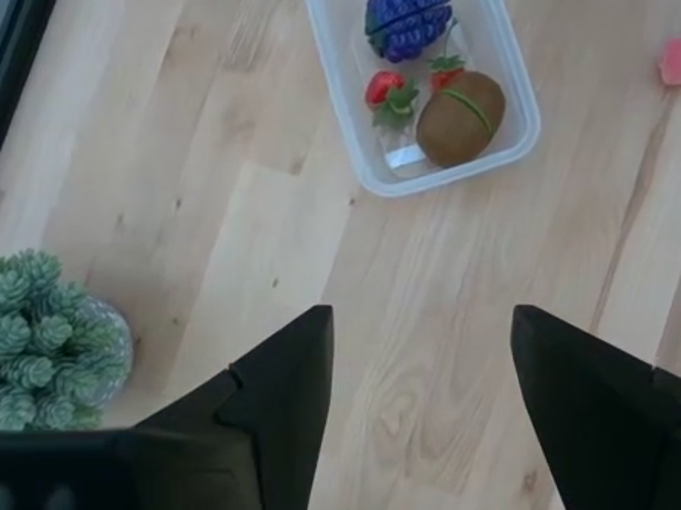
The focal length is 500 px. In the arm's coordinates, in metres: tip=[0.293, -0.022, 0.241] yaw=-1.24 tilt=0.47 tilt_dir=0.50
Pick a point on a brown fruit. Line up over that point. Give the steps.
Brown fruit: pixel (461, 118)
Going straight down, the gripper lands at: (427, 310)
Gap right in the image: about 0.023 m
Gap up in the image: about 0.123 m
Image right, in the arm's axes = (cos(yaw), sin(yaw)) = (cos(-1.24), sin(-1.24)) = (0.325, -0.946)
Image up, in the arm's axes = (-sin(yaw), cos(yaw)) = (0.946, 0.325)
Move = gap right * image right + gap up * image up = 0.023 * (0.325, -0.946) + 0.123 * (0.946, 0.325) = (0.124, 0.018) m
Target = tip + move = (0.293, -0.022) + (0.124, 0.018) = (0.417, -0.004) m
Length of the move = sqrt(0.124^2 + 0.018^2) = 0.125 m
Lined up before the move (within 0.02 m)? 0.125 >= 0.02, so no
